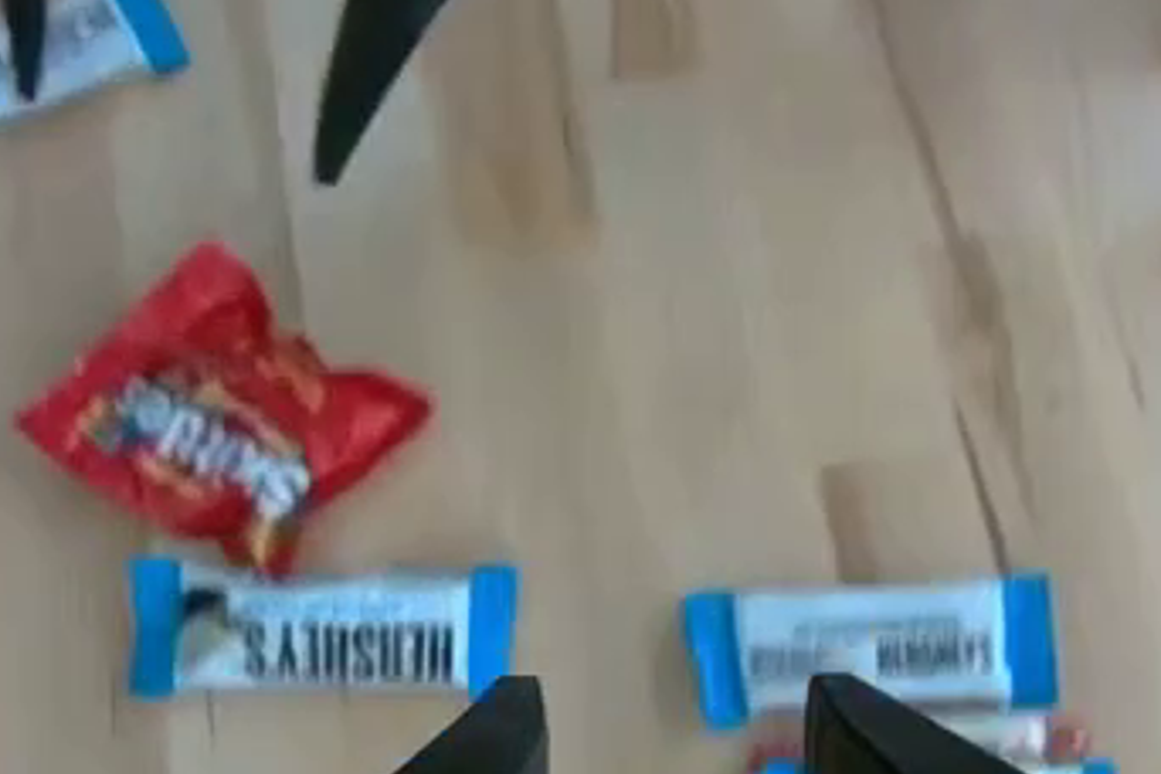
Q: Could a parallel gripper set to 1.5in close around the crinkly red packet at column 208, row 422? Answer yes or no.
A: No
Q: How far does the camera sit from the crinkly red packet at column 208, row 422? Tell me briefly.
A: The crinkly red packet at column 208, row 422 sits 10.9in from the camera.
